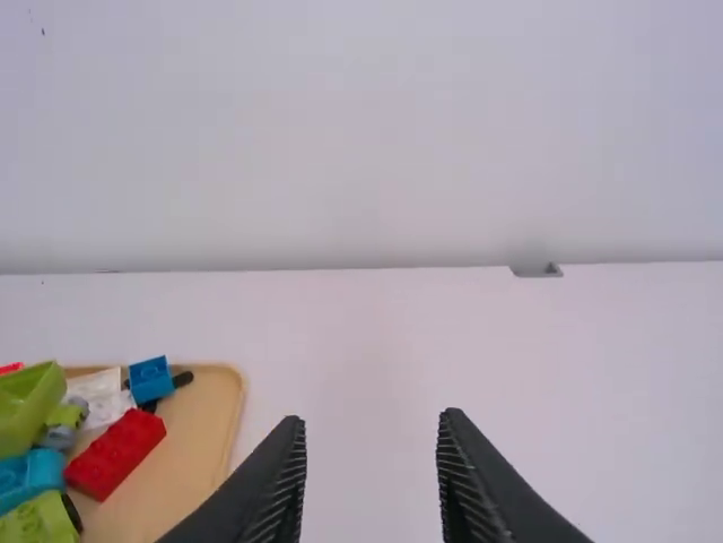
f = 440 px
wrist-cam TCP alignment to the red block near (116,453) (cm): left by 18.7; down by 18.5
